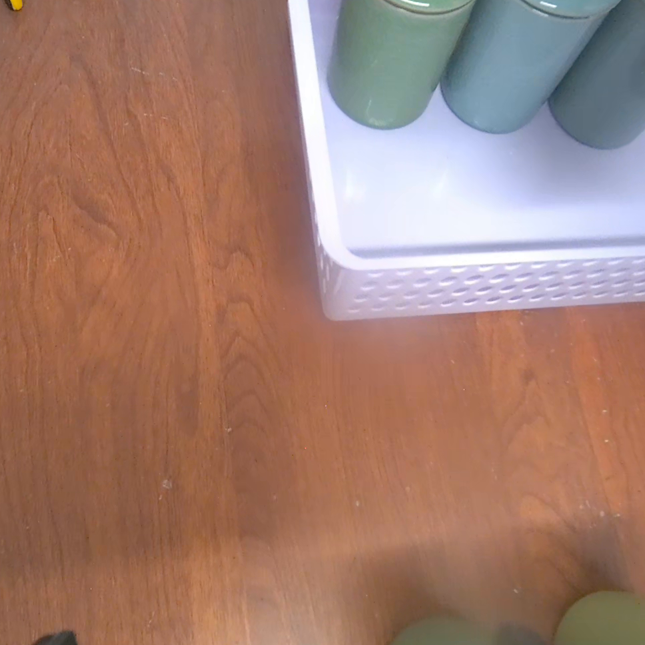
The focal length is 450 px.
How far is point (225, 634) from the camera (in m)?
0.24
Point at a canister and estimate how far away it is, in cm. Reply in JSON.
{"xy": [403, 20], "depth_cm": 25.4}
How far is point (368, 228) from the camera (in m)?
0.30
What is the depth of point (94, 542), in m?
0.24
